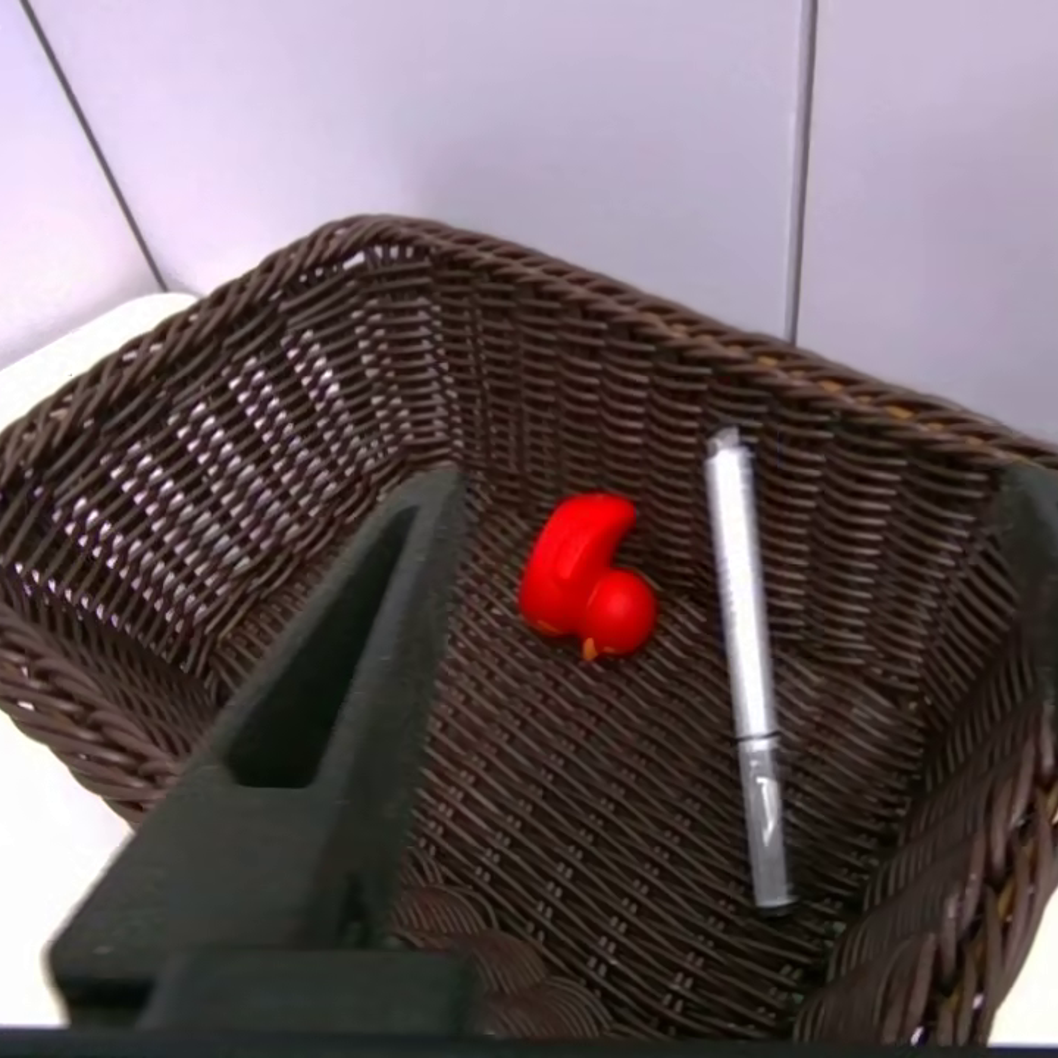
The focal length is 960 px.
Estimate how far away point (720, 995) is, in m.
0.253
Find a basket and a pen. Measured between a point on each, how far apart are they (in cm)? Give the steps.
Basket: at (137, 485), depth ≈ 30.8 cm
Pen: at (747, 661), depth ≈ 29.0 cm
Gap in the image plane ≈ 20.4 cm
Depth gap = 30.8 - 29.0 = 1.8 cm
Distance = sqrt(gap in the image plane^2 + depth gap^2) = sqrt(20.4^2 + 1.8^2) = 20.5 cm
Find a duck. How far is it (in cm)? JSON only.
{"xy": [584, 572], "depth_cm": 30.7}
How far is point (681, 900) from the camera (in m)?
0.271
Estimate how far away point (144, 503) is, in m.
0.311
